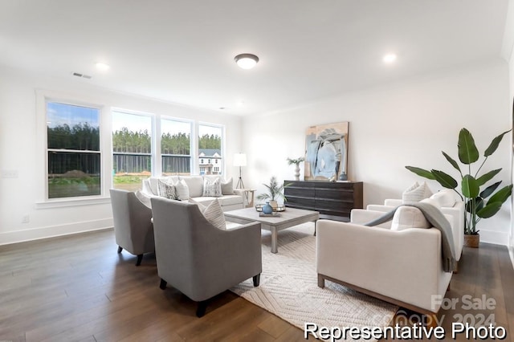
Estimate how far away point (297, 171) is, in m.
5.80
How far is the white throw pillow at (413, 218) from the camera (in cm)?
182.2
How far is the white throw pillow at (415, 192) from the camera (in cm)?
288.1
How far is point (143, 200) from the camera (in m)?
2.96
